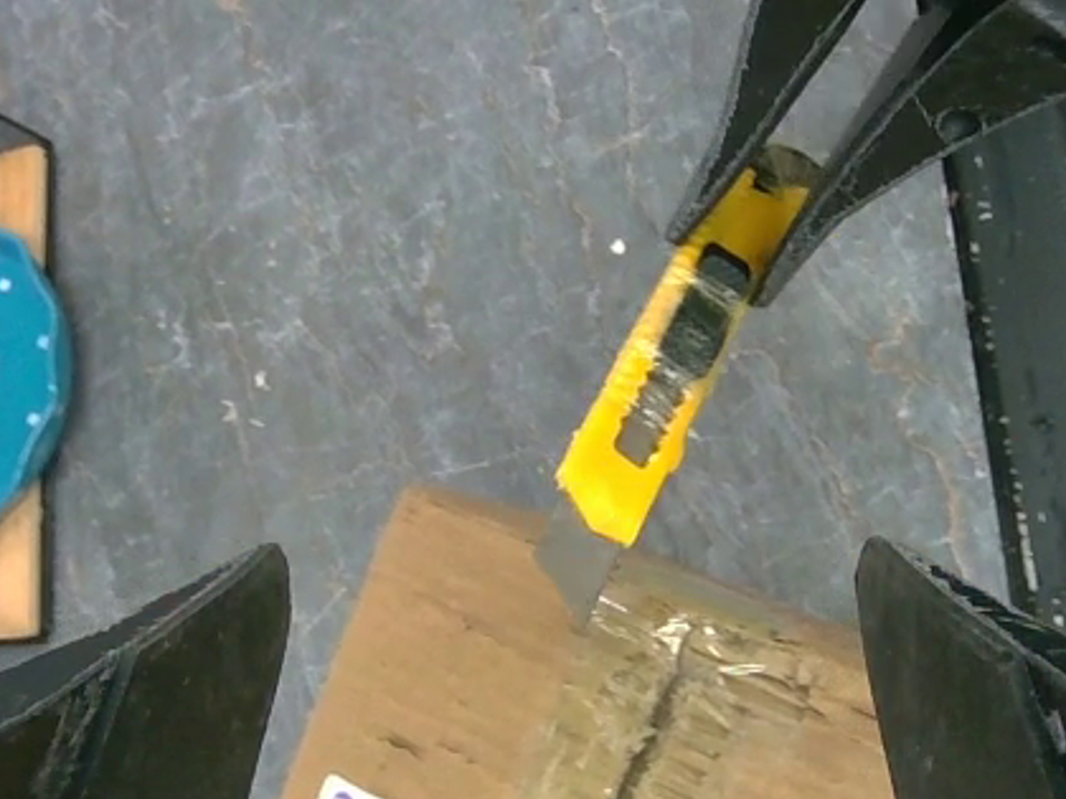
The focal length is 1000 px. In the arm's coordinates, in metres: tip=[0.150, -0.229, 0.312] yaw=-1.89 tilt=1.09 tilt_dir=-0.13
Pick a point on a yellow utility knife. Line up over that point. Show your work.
Yellow utility knife: at (666, 389)
Where the gripper would land: (811, 602)
Offset right in the image: about -0.004 m
Offset up in the image: about 0.044 m
Image right, in the arm's axes = (cos(yaw), sin(yaw)) = (cos(-1.89), sin(-1.89)) = (-0.314, -0.949)
Image up, in the arm's axes = (-sin(yaw), cos(yaw)) = (0.949, -0.314)
Move = offset right * image right + offset up * image up = -0.004 * (-0.314, -0.949) + 0.044 * (0.949, -0.314) = (0.043, -0.010) m
Target = tip + move = (0.150, -0.229) + (0.043, -0.010) = (0.193, -0.239) m
Distance to move = sqrt(0.043^2 + (-0.010)^2) = 0.044 m
Lined up before the move (within 0.02 m)? 0.044 >= 0.02, so no
